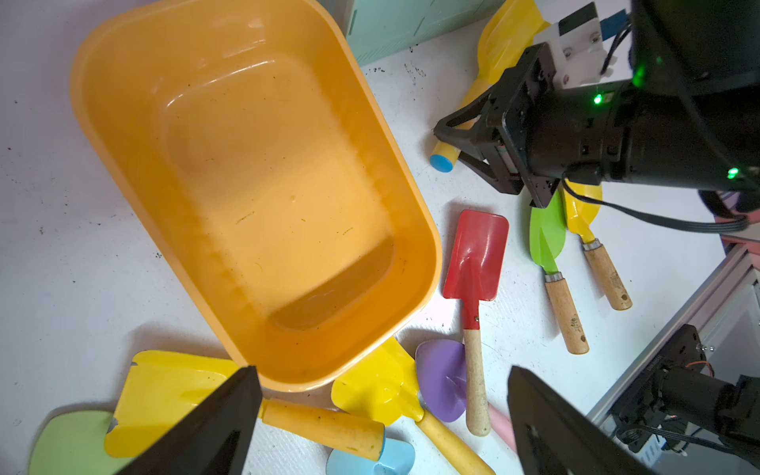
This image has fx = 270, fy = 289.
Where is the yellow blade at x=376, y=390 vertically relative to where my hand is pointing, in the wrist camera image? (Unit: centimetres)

Jog 15 centimeters down.

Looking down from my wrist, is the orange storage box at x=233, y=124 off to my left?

yes

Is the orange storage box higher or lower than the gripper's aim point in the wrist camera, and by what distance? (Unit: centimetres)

Roughly 6 centimeters up.

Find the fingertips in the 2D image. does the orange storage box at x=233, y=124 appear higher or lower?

In the 2D image, the orange storage box at x=233, y=124 appears higher than the fingertips.

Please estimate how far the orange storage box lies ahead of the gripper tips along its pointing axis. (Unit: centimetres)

17 centimeters forward.

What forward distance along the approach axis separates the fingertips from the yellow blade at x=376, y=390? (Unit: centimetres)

Close to 10 centimeters.

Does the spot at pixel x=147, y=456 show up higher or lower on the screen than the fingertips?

In the image, the spot at pixel x=147, y=456 appears lower than the fingertips.

